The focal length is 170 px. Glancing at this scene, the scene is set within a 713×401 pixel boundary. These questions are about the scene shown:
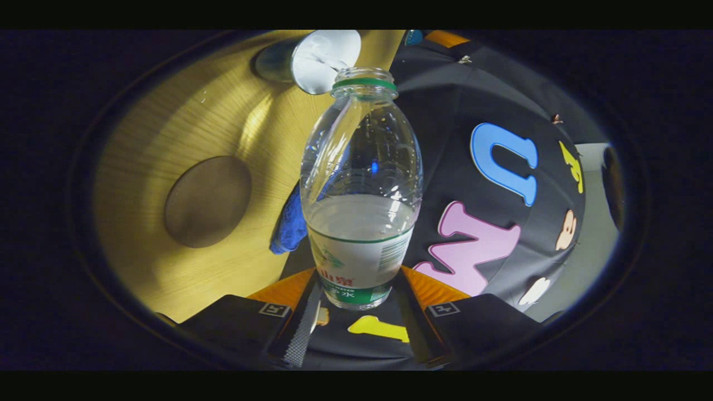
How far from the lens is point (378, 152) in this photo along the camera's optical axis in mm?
73

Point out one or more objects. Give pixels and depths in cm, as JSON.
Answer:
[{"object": "bottle", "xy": [361, 223], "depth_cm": 8.3}]

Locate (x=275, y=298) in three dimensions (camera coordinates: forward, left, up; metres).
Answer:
(0.085, 0.053, -0.062)

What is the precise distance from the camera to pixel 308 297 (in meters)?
0.095

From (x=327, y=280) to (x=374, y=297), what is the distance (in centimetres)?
4.2

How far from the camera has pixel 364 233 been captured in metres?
0.084

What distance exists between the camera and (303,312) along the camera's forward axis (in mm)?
78

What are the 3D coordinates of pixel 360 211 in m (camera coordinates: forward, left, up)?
(0.082, -0.002, 0.001)

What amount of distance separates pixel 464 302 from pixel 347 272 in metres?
0.079

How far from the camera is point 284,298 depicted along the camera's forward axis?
0.290 feet

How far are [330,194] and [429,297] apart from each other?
94 mm

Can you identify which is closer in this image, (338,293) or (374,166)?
(374,166)

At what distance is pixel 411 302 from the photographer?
90 millimetres

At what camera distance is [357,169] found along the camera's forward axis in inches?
2.96

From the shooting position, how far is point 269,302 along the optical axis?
78mm

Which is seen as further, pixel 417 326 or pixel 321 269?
pixel 321 269

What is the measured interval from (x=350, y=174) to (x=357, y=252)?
46 mm
